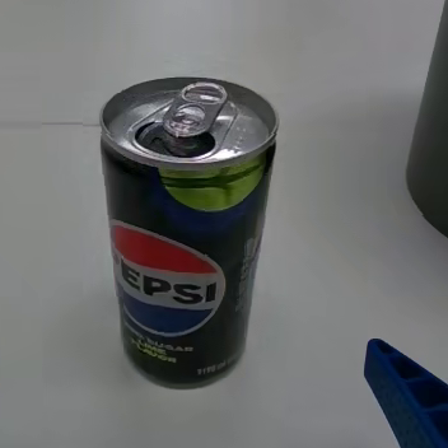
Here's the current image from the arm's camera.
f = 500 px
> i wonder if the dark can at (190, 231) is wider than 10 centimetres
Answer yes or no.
No.
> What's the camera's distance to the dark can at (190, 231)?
That's 13.9 centimetres.
